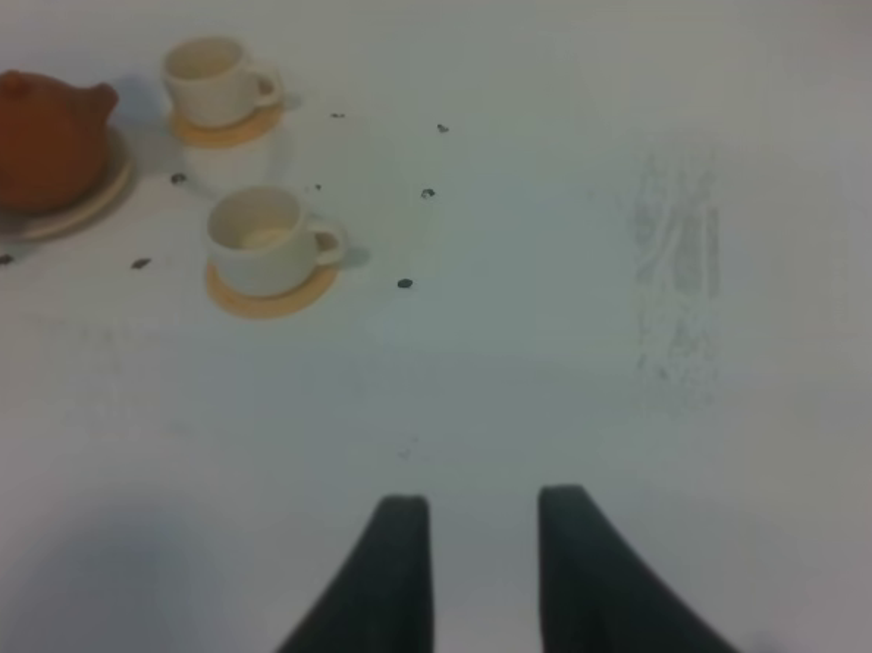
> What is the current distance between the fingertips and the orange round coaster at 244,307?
The orange round coaster at 244,307 is 14.6 in away.
